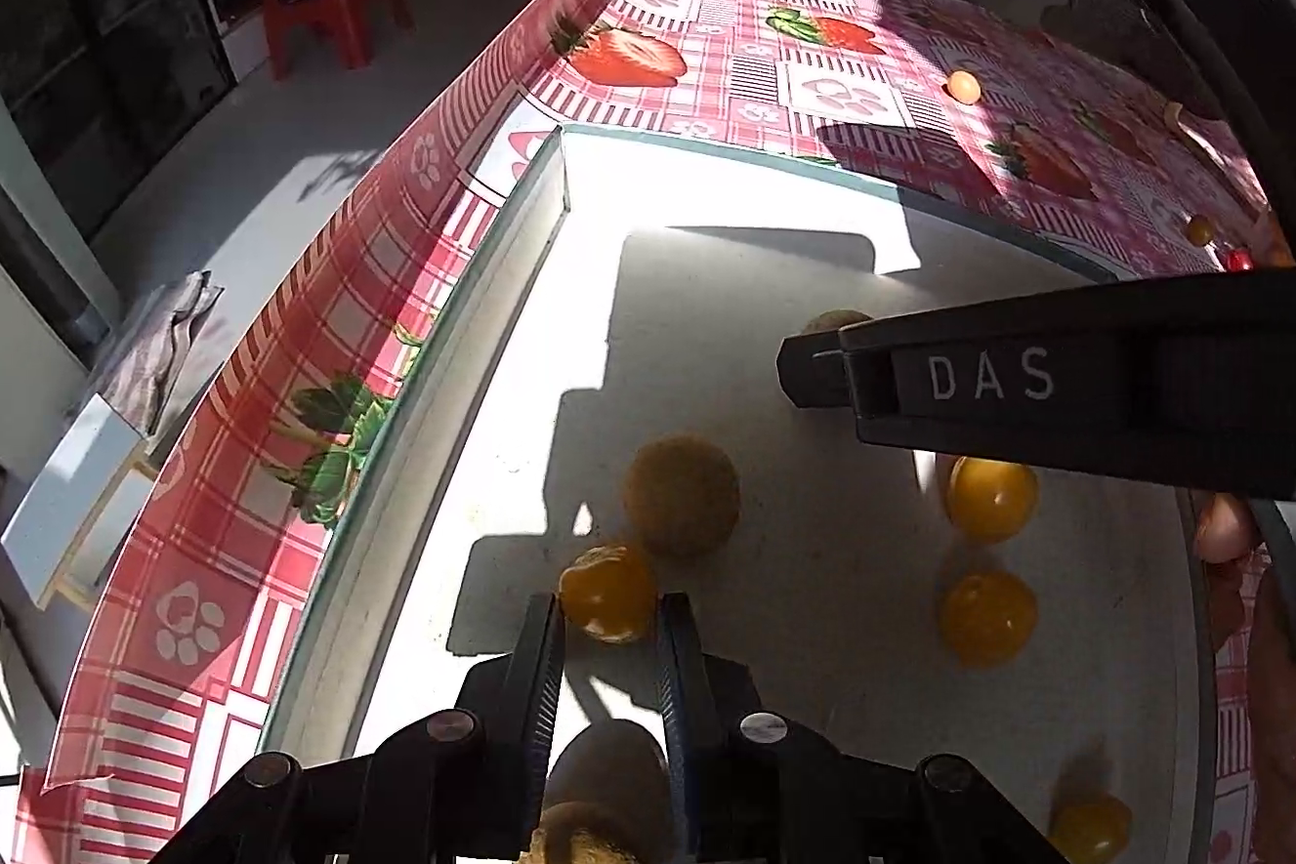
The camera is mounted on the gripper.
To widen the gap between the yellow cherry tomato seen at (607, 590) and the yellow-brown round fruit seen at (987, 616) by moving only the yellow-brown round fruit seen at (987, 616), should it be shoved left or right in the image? right
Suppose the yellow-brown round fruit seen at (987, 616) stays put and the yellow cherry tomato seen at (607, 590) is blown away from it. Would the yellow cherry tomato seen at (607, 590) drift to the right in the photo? no
